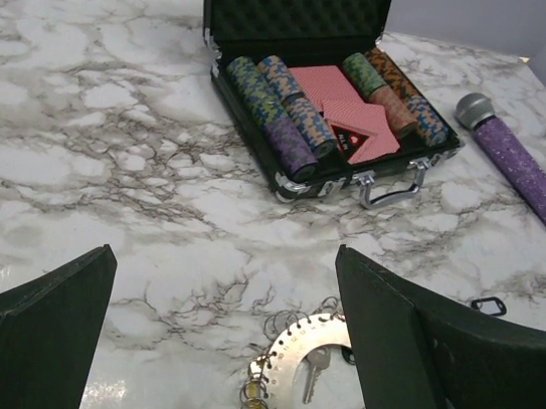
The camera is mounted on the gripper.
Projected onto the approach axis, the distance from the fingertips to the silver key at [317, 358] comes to 3.9 cm.
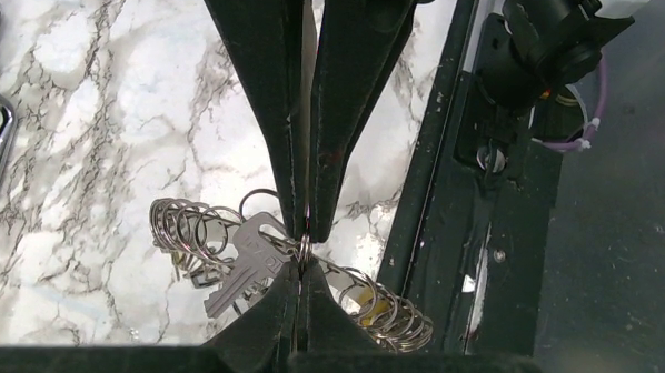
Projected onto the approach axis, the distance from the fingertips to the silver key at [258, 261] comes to 0.6 cm.
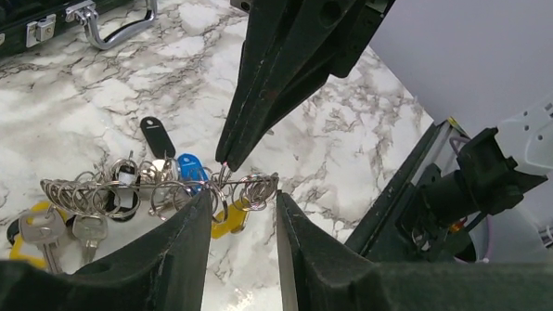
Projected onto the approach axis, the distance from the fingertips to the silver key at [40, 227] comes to 3.5 cm.
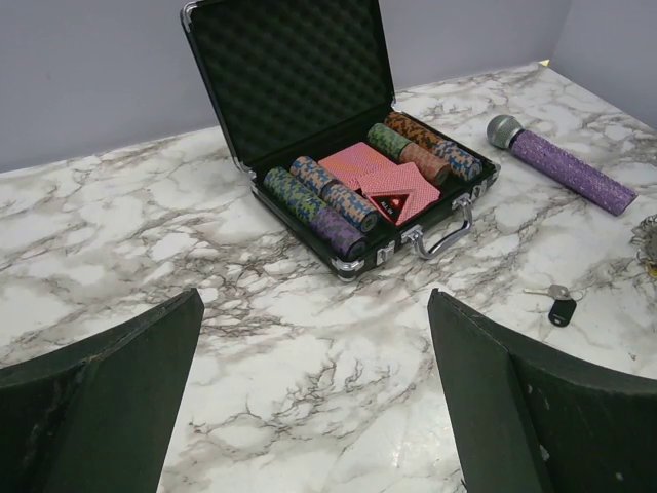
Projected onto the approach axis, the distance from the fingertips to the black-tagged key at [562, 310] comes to 15.9 cm.
